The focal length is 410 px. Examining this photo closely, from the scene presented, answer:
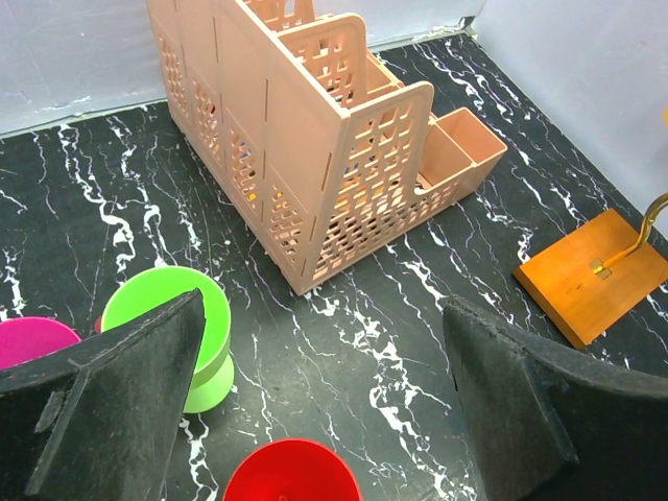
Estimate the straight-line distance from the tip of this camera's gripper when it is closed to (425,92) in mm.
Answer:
195

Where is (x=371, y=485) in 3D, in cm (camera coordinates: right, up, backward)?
(4.3, -22.5, -39.2)

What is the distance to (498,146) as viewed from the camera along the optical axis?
0.530m

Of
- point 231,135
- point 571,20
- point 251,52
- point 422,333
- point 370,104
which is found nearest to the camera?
point 370,104

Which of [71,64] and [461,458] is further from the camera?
[71,64]

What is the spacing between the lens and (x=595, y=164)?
2.214ft

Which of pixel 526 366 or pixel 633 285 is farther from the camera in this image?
pixel 633 285

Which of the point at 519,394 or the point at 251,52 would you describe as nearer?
the point at 519,394

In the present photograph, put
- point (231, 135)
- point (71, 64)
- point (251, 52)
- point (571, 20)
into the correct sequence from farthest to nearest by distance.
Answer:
point (571, 20)
point (71, 64)
point (231, 135)
point (251, 52)

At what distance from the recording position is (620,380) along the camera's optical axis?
71 mm

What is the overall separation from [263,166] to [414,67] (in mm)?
470

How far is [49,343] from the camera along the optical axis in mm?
270

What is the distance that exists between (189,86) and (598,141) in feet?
2.150

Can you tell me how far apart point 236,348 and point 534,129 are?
0.599 meters

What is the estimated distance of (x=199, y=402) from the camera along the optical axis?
40.0 cm

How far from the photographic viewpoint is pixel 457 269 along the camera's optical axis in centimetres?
52.6

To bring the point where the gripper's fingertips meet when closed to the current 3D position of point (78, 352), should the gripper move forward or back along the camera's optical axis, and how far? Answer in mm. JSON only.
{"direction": "back", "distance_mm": 60}

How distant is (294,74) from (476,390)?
0.719 ft

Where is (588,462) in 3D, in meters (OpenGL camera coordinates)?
(0.043, -0.034, -0.066)

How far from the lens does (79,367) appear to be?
8.0cm

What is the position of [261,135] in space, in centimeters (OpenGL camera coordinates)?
(-5.5, 10.1, -34.8)

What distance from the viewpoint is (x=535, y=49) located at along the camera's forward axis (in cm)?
73.3

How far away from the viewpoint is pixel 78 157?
20.35 inches

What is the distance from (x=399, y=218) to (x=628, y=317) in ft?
1.126

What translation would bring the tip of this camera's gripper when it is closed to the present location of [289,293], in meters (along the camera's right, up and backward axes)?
(-0.041, -0.028, -0.325)

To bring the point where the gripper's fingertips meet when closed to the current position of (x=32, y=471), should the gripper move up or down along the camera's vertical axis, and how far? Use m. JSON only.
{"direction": "down", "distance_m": 0.016}

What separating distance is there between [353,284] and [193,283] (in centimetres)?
23.6
